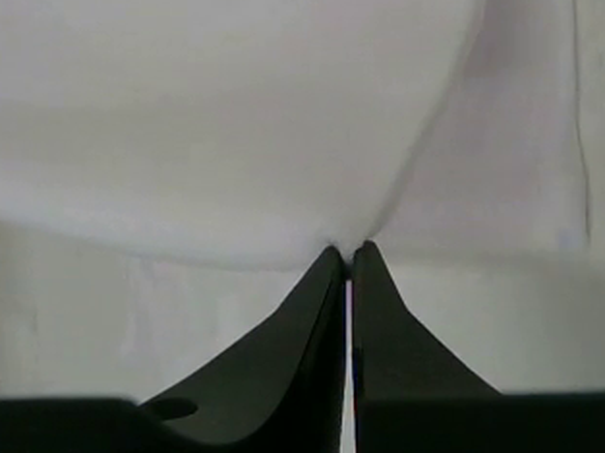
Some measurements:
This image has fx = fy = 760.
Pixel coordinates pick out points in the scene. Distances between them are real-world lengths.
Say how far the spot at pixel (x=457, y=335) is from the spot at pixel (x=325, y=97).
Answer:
approx. 88 mm
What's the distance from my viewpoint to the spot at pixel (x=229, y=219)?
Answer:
approx. 213 mm
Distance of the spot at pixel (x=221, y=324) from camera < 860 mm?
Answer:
yes
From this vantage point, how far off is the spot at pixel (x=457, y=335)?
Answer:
approx. 248 mm
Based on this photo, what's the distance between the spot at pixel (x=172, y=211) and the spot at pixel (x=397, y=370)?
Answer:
approx. 146 mm
